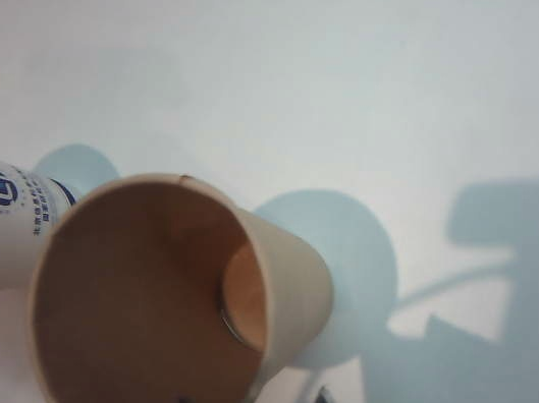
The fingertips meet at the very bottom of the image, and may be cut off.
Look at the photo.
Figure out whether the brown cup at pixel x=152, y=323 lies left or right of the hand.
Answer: left
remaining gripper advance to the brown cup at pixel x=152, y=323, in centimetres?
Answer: 6.0 centimetres
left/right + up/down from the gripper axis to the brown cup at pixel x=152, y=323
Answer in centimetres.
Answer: left: 4.5 centimetres, down: 3.8 centimetres
